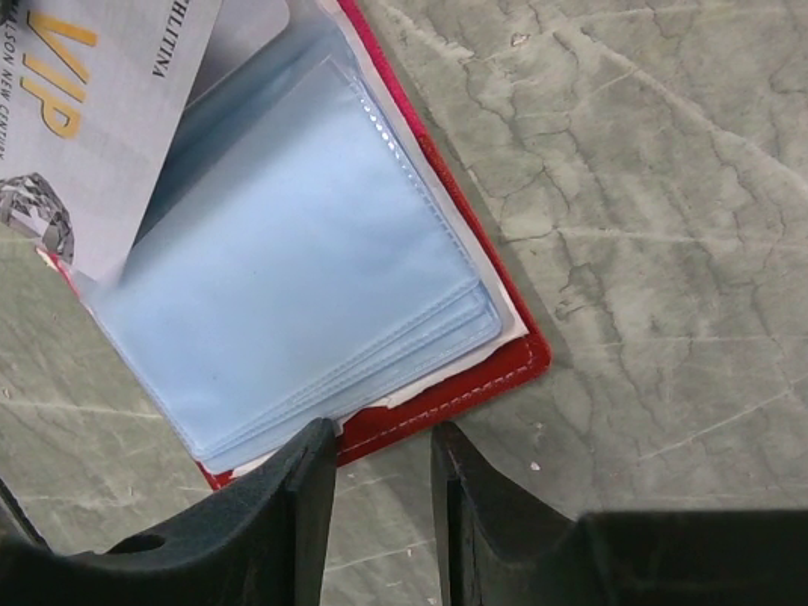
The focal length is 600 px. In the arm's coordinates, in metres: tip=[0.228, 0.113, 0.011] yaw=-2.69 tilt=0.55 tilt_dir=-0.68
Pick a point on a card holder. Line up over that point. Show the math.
Card holder: at (295, 283)
Where the gripper would land: (393, 425)
Gap right in the image ~ -0.021 m
Gap up in the image ~ 0.038 m
Image right, in the arm's axes = (cos(yaw), sin(yaw)) = (cos(-2.69), sin(-2.69)) = (-0.900, -0.436)
Image up, in the arm's axes = (-sin(yaw), cos(yaw)) = (0.436, -0.900)
Move = gap right * image right + gap up * image up = -0.021 * (-0.900, -0.436) + 0.038 * (0.436, -0.900) = (0.035, -0.025) m
Target = tip + move = (0.228, 0.113) + (0.035, -0.025) = (0.263, 0.088) m
Distance to move = sqrt(0.035**2 + (-0.025)**2) = 0.043 m
Lined up already (within 0.02 m)? 0.043 >= 0.02, so no
